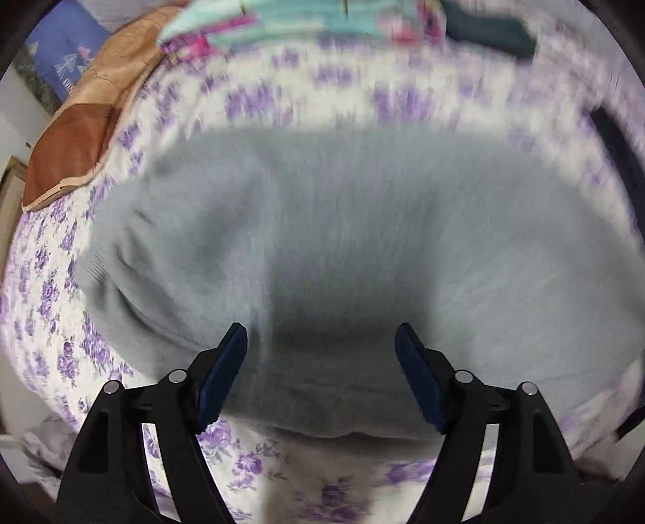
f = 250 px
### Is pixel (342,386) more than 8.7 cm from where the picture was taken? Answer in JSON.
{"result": true}

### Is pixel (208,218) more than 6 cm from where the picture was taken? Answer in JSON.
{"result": true}

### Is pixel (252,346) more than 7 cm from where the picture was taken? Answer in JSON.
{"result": true}

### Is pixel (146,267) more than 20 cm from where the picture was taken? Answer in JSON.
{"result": false}

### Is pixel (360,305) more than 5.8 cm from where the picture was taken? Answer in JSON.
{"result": true}

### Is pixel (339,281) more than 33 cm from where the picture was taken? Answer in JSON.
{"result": false}

